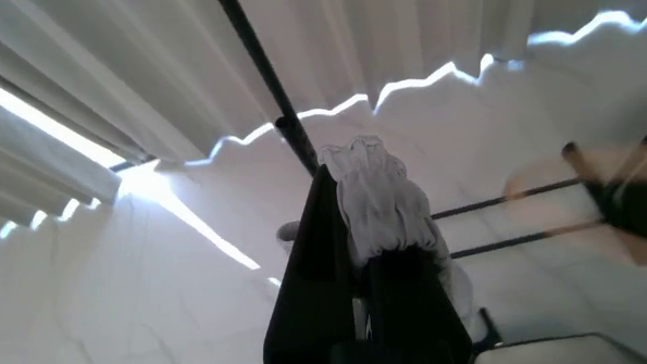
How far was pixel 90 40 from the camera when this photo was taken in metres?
1.101

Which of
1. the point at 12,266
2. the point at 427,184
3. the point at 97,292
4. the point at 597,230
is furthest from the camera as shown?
the point at 12,266

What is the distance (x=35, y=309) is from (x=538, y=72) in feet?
7.572

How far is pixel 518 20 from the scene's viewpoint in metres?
1.240

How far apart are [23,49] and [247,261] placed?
1.017m

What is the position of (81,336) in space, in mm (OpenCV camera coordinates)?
(-970, 618, 1375)

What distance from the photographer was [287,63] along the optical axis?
132.5 cm

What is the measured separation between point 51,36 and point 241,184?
2.667 ft

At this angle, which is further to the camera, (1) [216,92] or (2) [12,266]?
(2) [12,266]

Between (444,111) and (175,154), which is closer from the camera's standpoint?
(444,111)

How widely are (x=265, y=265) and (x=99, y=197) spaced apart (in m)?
0.944

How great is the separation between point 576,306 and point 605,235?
0.753 feet

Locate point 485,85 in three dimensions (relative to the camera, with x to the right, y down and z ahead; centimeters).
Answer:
(63.3, -37.9, 139.2)

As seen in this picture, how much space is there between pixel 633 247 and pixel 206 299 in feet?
4.427

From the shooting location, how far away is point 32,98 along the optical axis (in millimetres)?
1237

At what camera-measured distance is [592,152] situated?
1154 millimetres

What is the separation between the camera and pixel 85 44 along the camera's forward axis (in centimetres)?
110.1

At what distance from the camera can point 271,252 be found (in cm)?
131.4

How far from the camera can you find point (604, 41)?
1.326 m

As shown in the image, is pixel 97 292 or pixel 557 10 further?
pixel 97 292

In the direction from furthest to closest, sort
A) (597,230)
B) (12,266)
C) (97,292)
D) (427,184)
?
(12,266), (97,292), (427,184), (597,230)

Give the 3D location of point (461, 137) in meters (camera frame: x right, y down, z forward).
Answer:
(0.511, -0.165, 1.320)

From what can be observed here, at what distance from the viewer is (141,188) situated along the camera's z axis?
1656mm
